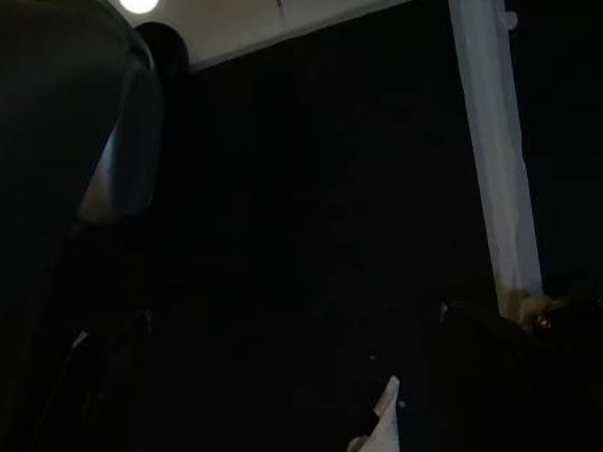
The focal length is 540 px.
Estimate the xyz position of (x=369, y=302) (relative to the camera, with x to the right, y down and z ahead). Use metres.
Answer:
(0.076, 0.087, 0.616)

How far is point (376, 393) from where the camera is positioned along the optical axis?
0.65 metres

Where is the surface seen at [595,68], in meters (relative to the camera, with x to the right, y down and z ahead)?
(0.318, -0.170, 0.625)

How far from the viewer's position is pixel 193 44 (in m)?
0.57

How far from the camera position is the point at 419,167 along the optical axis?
609 millimetres

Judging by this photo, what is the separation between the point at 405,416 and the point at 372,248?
214 mm

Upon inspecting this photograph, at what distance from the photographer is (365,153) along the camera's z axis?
23.58 inches

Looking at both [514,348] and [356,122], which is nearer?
[514,348]

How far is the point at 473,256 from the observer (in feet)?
2.07

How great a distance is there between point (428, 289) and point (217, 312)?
0.796 ft

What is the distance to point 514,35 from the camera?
0.60 metres

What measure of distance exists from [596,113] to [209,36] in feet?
1.42

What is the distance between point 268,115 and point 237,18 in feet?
0.35

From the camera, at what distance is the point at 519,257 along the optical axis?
632mm

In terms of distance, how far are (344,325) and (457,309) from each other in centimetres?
51.7

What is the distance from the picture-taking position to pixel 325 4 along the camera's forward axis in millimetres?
585

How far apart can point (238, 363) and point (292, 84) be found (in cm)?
31.4

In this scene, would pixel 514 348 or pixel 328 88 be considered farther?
pixel 328 88

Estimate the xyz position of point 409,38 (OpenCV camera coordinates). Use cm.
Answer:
(11.3, -19.8, 59.1)

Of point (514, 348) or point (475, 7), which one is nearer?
point (514, 348)

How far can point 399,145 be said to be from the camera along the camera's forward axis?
1.978 feet
